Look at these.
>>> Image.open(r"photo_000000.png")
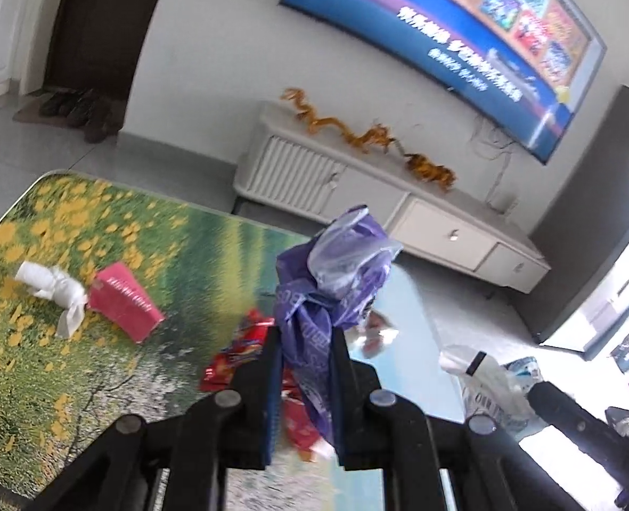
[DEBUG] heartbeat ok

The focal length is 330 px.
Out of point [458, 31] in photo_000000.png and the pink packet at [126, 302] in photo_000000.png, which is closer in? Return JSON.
{"result": "pink packet at [126, 302] in photo_000000.png"}
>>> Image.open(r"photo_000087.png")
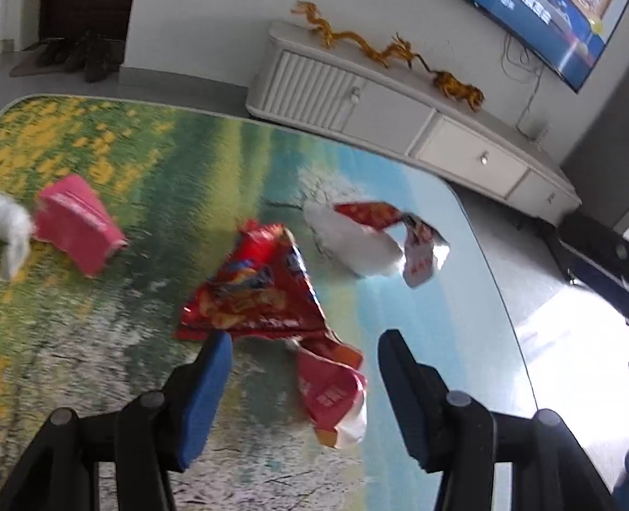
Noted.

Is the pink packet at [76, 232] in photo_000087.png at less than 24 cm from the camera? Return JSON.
{"result": true}
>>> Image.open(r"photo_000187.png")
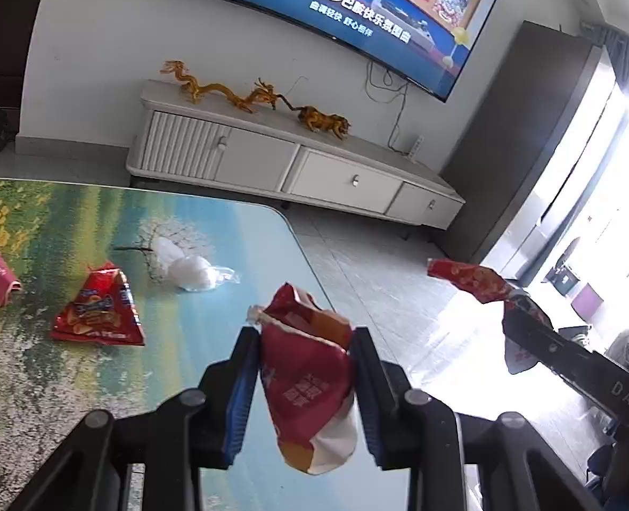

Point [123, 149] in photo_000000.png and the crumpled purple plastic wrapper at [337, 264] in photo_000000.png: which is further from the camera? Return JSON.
{"result": "point [123, 149] in photo_000000.png"}
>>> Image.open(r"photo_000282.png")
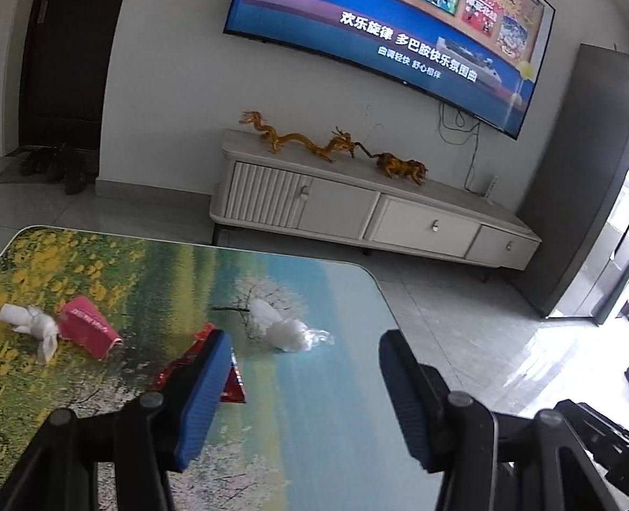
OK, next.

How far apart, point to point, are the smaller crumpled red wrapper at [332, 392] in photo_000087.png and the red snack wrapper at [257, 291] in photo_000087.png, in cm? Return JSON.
{"result_cm": 7.1}
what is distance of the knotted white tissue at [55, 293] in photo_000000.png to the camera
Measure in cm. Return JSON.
{"result_cm": 20.7}
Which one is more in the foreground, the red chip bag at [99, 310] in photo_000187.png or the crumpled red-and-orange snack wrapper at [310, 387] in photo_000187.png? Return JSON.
{"result": "crumpled red-and-orange snack wrapper"}
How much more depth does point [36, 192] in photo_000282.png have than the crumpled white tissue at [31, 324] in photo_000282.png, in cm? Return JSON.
{"result_cm": 92.5}
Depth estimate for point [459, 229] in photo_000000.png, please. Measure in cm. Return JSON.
{"result_cm": 138.6}
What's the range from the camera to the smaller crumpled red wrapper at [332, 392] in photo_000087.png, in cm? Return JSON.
{"result_cm": 16.0}
